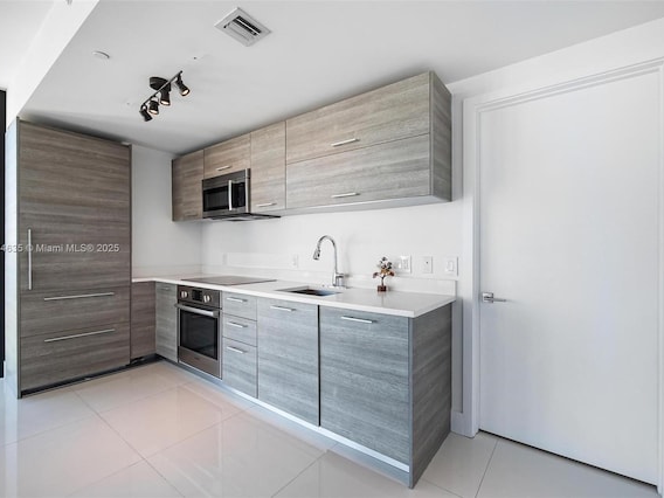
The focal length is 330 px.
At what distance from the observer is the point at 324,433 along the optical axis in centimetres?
200

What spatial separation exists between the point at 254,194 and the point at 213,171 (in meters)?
0.69

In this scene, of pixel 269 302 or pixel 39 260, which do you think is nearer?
pixel 269 302

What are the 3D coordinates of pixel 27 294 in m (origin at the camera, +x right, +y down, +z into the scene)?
(-2.36, 0.35, 2.67)

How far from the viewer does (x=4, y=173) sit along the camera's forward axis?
3066 mm

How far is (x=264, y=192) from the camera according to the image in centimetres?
271

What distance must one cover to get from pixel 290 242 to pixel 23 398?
2354 millimetres

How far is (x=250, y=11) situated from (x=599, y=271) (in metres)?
2.13

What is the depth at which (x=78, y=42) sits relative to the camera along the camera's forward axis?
5.71 feet

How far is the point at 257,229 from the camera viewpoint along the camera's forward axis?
3363 millimetres

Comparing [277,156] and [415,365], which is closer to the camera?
[415,365]

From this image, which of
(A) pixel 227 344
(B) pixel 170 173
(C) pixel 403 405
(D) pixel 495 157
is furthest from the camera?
(B) pixel 170 173

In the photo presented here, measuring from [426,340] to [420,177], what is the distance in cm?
90

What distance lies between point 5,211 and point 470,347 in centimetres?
399

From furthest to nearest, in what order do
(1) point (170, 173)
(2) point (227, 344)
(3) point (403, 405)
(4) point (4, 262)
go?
(1) point (170, 173) > (4) point (4, 262) > (2) point (227, 344) > (3) point (403, 405)

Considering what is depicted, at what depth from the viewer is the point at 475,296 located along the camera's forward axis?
2026 mm

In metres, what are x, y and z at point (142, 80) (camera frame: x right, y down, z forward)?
(-1.18, -1.06, 2.12)

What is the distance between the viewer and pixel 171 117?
107 inches

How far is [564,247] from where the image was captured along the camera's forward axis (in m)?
1.80

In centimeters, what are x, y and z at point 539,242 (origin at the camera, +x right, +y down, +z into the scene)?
(120, -4, 187)

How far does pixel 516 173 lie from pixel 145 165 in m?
3.48

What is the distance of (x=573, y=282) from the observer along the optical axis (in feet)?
5.80

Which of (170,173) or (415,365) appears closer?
(415,365)
